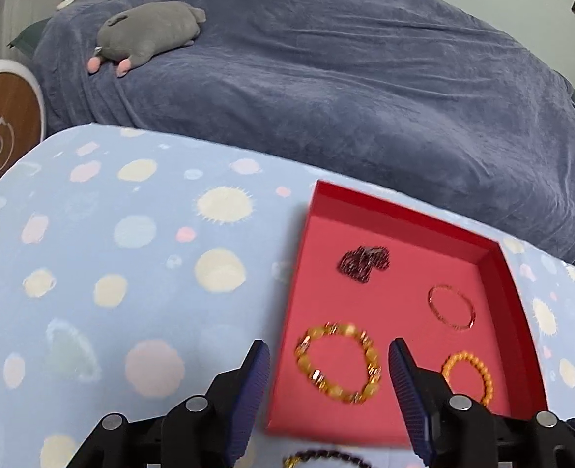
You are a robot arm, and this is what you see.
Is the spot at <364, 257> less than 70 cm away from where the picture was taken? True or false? true
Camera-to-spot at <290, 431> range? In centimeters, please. 17.4
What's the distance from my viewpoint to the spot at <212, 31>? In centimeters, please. 101.6
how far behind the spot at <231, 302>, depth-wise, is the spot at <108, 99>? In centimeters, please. 50.1
